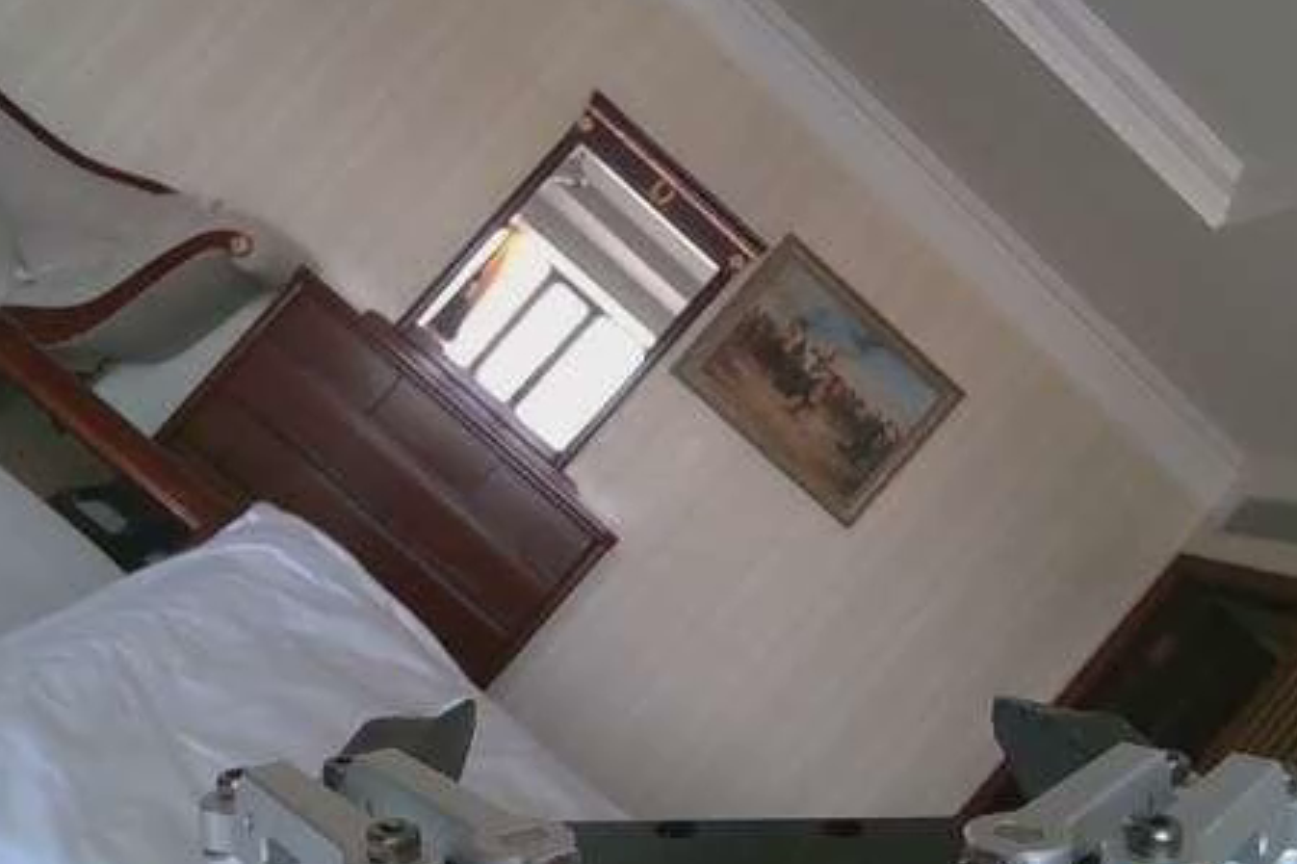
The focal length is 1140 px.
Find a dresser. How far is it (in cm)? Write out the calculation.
Position in the image: (333, 417)
Opposite edges: (234, 348), (562, 599)
Span in the image = √((562 - 234)² + (599 - 348)²) = 413 px
Actual span ≈ 114.0 cm
Depth = focal length × actual span / span in the image = 1140 × 114.0 / 413 = 314.7 cm
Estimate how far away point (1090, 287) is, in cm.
372.9
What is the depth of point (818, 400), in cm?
377.4
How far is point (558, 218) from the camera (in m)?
3.61
